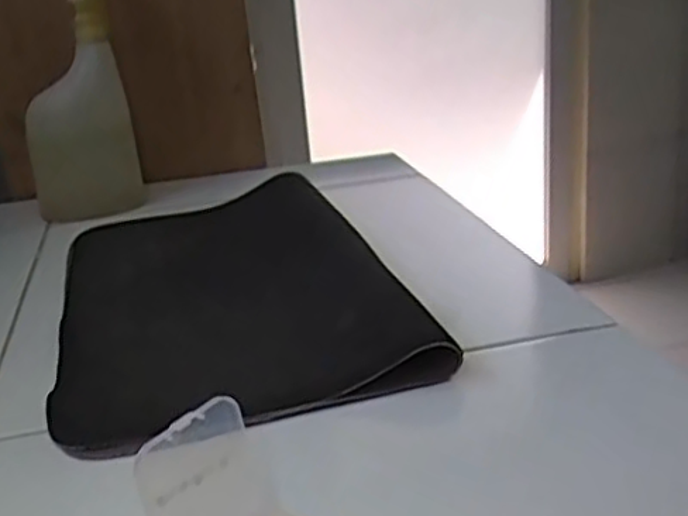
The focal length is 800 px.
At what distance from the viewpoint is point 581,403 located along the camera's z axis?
0.479 meters

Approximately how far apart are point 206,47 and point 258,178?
0.481 feet

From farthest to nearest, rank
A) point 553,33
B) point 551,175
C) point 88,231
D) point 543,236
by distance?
point 543,236 > point 551,175 > point 553,33 > point 88,231

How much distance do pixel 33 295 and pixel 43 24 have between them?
0.329m

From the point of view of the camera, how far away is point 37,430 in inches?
17.73

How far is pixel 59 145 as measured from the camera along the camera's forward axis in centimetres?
77.5

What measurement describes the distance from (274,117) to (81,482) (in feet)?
4.141

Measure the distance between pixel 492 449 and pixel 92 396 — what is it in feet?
0.772

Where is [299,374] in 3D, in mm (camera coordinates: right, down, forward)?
(-26, 69, 478)

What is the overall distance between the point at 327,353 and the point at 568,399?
0.478 ft

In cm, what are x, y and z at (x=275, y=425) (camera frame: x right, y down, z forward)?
(-3.8, 9.3, 44.9)

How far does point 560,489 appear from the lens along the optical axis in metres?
0.480

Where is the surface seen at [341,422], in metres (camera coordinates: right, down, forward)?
(-0.001, 0.094, 0.461)

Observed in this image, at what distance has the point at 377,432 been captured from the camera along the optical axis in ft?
1.532

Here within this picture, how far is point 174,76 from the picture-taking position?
2.820ft

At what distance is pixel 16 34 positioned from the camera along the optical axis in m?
0.791

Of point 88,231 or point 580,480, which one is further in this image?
point 88,231

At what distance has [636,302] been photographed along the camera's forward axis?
215.6 cm

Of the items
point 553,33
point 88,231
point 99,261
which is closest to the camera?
point 99,261

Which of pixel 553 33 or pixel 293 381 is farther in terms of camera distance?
pixel 553 33

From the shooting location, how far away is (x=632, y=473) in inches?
18.78

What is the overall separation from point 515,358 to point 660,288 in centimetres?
191.6
